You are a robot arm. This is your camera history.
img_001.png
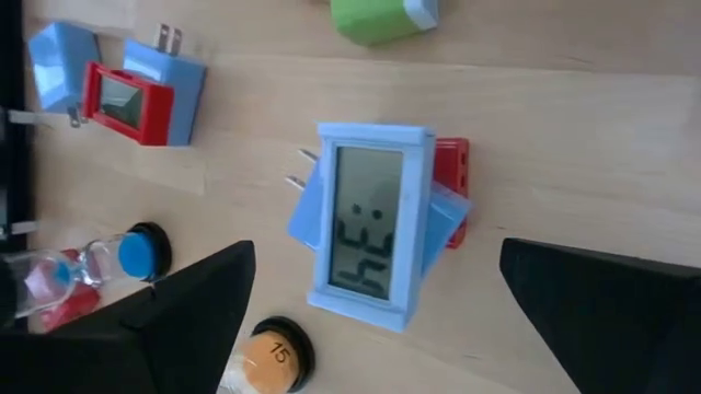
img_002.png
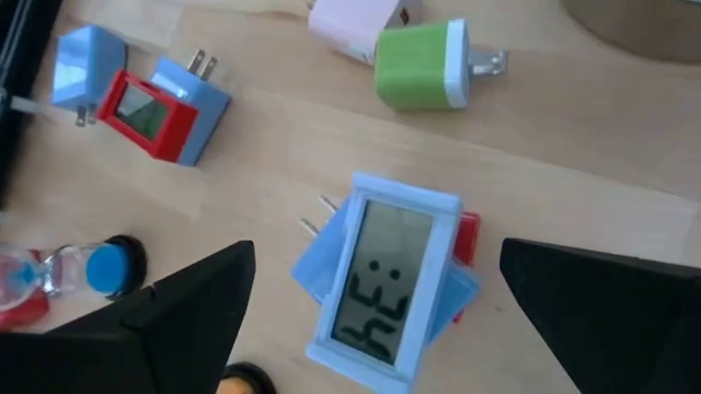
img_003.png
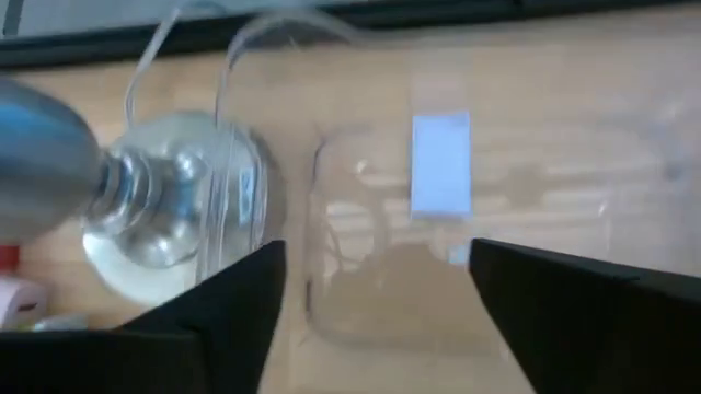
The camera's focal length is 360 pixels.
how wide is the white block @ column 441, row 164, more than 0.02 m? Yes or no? yes
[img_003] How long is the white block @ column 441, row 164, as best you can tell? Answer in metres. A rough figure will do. 0.06 m
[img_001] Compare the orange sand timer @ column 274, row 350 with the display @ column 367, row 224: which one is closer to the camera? the display
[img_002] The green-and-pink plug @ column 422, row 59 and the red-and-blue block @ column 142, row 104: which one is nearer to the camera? the green-and-pink plug
